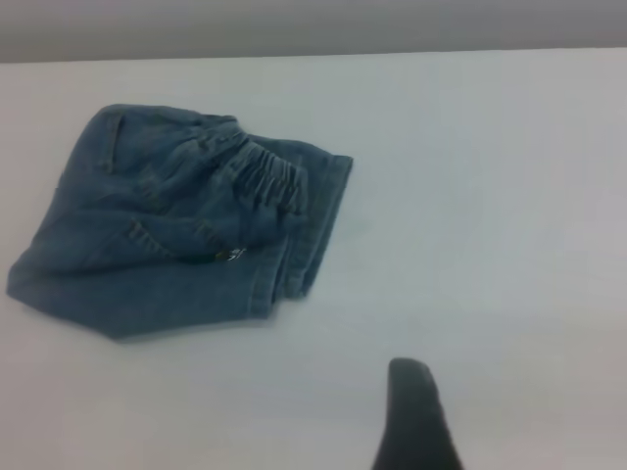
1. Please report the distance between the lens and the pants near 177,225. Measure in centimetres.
50.2 cm or so.
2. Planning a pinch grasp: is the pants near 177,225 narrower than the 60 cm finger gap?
Yes.
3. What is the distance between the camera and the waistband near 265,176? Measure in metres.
Roughly 0.527 m.
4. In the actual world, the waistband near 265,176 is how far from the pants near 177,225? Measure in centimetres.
My estimate is 8.8 cm.
